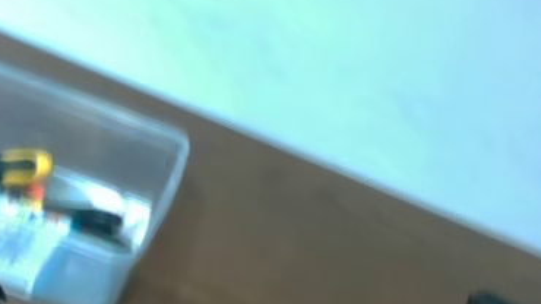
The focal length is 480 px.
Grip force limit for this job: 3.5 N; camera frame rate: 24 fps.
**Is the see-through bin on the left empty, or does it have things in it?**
It has things in it

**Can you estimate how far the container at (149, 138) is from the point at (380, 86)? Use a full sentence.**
The Euclidean distance from the point at (380, 86) to the container at (149, 138) measures 0.34 m.

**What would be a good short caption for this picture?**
Blurry view of a bin on a brown surface

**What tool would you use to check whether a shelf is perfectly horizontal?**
A spirit level

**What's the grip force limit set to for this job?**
3.5 N

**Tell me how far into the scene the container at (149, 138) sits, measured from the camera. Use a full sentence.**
The container at (149, 138) sits 0.48 m from the camera.

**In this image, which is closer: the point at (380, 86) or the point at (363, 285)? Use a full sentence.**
In the comparison between the point at (380, 86) and the point at (363, 285), the closer to the camera is the point at (363, 285).

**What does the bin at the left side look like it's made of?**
It looks like it's made of clear plastic.

